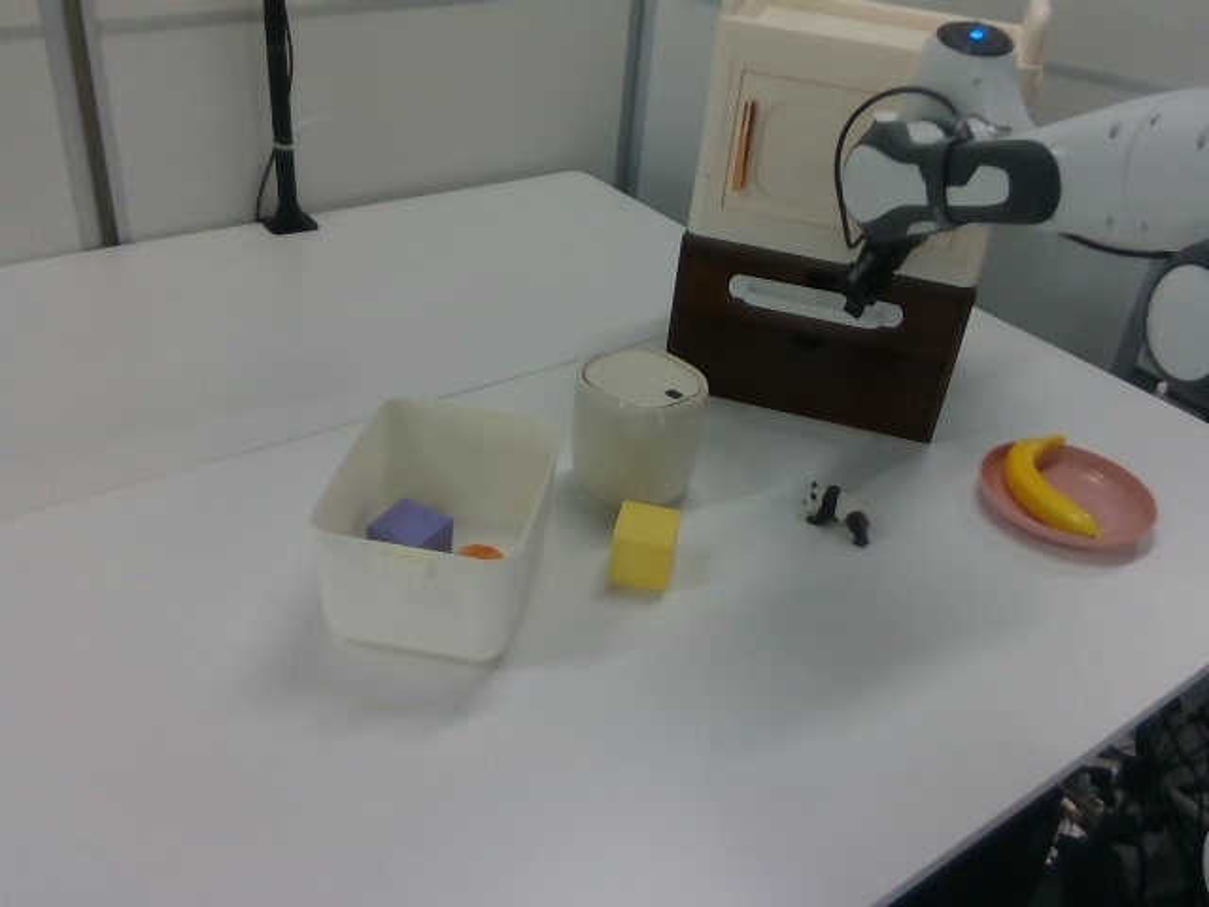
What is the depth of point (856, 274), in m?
1.21
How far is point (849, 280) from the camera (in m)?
1.22
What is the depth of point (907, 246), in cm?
118.2
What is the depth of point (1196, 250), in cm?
67.2
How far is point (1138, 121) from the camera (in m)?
0.78
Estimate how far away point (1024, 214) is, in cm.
84.4
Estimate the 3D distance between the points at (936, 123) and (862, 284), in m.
0.23
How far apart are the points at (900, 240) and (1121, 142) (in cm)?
39.8
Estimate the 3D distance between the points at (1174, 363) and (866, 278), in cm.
54.7
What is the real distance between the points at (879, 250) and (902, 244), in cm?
2.5
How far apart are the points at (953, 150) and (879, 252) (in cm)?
30.2
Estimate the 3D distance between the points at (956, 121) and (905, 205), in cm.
10.8
